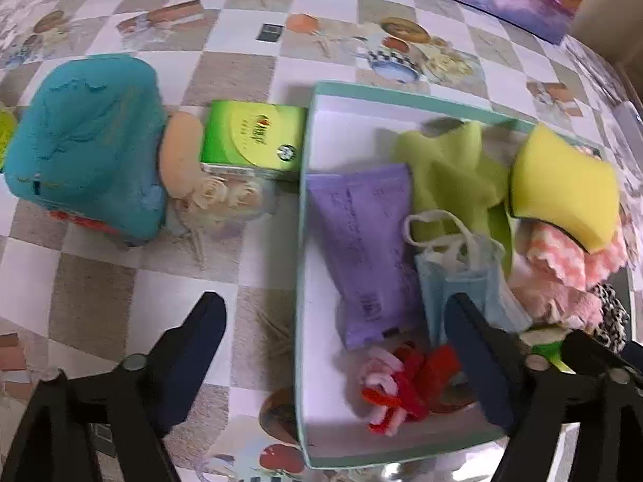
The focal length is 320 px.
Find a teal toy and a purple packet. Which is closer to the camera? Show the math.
Teal toy: pixel (84, 147), depth ≈ 10.7 cm
Purple packet: pixel (362, 208), depth ≈ 17.7 cm
Depths: 10.7 < 17.7
Closer to the camera: teal toy
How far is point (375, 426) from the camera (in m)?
0.147
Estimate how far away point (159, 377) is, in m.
0.067
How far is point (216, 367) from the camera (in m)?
0.163
